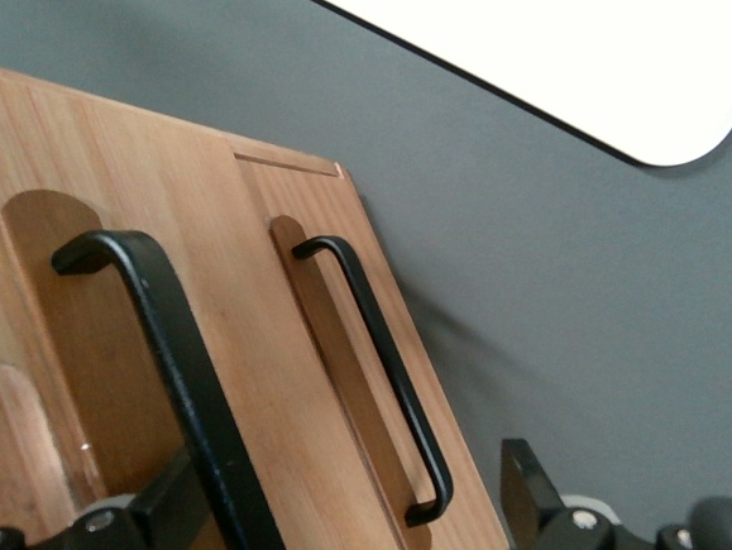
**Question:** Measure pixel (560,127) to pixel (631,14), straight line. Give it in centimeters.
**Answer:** ~7.9 centimetres

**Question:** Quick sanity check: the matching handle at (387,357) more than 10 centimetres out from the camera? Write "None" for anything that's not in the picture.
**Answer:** yes

